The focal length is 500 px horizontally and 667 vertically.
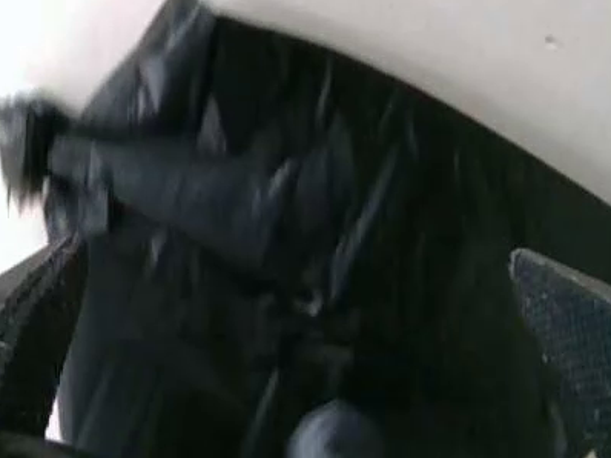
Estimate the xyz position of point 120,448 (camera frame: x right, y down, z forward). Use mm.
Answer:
(-149, 133, 382)

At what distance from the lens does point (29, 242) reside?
0.463 metres

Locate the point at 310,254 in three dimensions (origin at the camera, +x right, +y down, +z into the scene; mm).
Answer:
(3, 14, 377)

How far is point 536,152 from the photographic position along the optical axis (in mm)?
365

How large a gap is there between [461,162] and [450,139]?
13 mm

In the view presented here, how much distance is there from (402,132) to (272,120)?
0.087 metres

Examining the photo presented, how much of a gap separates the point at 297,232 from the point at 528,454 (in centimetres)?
22.0

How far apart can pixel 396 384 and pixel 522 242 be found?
129 mm

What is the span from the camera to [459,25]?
355mm

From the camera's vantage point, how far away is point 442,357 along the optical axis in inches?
15.26

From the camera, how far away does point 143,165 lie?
38.5 cm

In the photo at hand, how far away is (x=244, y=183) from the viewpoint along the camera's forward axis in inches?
14.65

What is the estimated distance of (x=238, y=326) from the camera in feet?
1.318

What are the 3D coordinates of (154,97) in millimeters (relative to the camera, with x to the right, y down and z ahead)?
(-112, -72, 358)

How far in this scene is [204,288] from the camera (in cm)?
39.9

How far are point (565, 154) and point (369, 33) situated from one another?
0.145 meters

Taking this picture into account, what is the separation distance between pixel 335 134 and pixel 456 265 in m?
0.105

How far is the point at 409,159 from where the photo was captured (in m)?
0.335
